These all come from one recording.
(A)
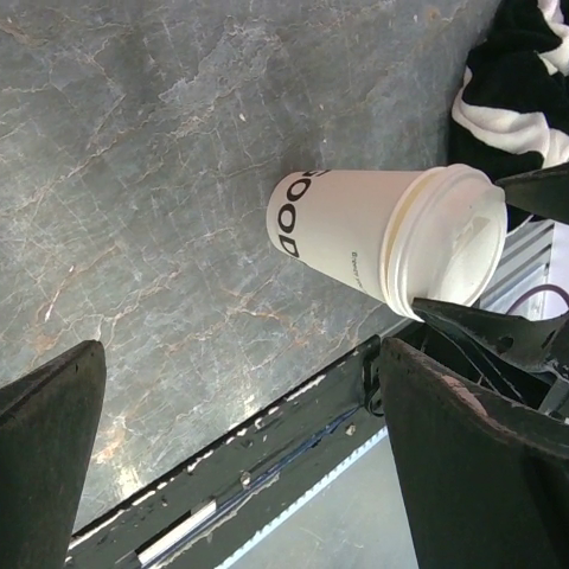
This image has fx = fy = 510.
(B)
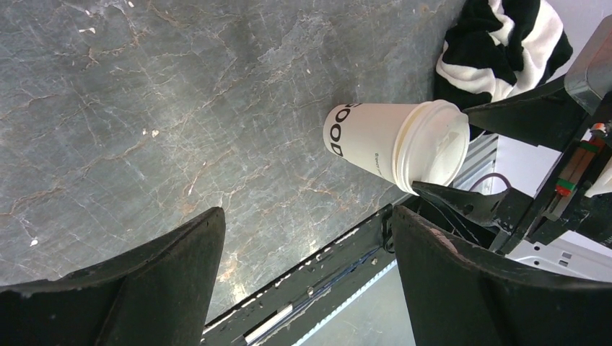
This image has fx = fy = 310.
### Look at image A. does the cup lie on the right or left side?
right

